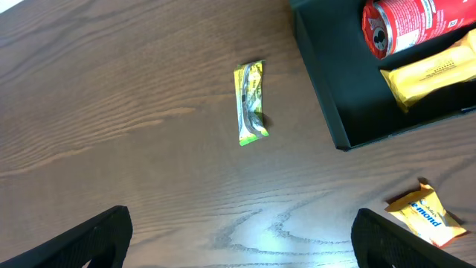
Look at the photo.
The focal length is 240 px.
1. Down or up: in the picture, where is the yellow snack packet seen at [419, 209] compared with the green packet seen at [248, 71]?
Down
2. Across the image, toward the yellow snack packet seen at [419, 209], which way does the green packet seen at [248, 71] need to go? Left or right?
Right
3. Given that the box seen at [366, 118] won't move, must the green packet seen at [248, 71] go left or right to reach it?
Right
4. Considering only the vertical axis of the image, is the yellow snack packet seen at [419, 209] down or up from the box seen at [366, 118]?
Down
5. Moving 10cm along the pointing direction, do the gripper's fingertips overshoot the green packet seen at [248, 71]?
No
